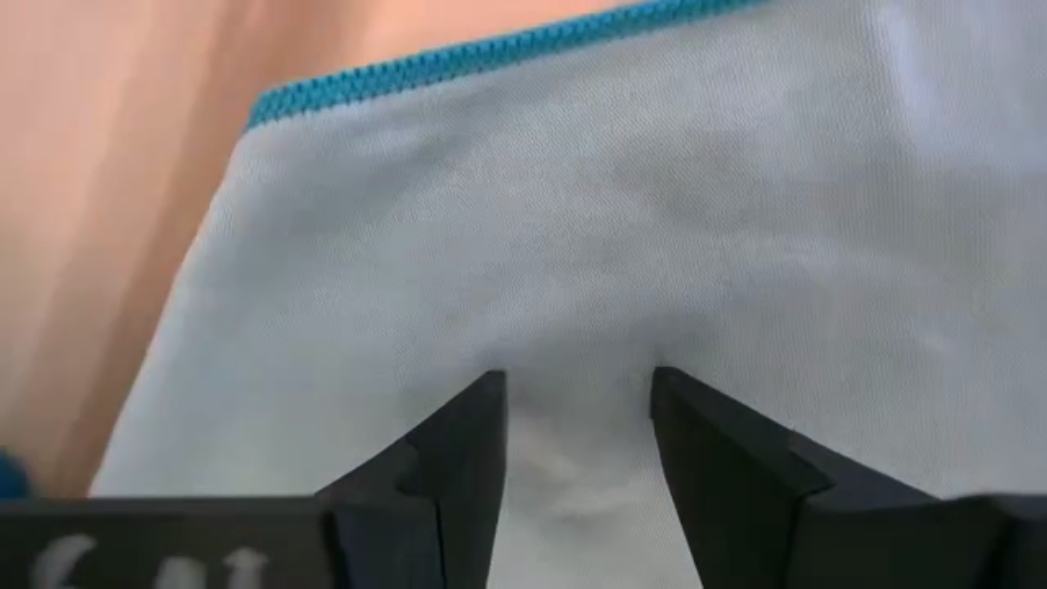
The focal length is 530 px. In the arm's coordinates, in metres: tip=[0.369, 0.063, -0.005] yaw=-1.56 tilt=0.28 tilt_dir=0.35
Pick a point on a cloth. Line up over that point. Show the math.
Cloth: pixel (622, 213)
Going straight down, the gripper lands at: (577, 392)
Gap right in the picture ≈ 0.008 m
Gap up in the picture ≈ 0.037 m
Picture right, in the arm's axes = (cos(yaw), sin(yaw)) = (cos(-1.56), sin(-1.56)) = (0.011, -1.000)
Picture up, in the arm's axes = (-sin(yaw), cos(yaw)) = (1.000, 0.011)
Move = gap right × picture right + gap up × picture up = 0.008 × (0.011, -1.000) + 0.037 × (1.000, 0.011) = (0.037, -0.008) m
New position = tip + move = (0.369, 0.063) + (0.037, -0.008) = (0.406, 0.055) m
Length of the move = √(0.037² + (-0.008)²) = 0.038 m
Lined up before the move (within 0.02 m)? 0.038 ≥ 0.02, so no
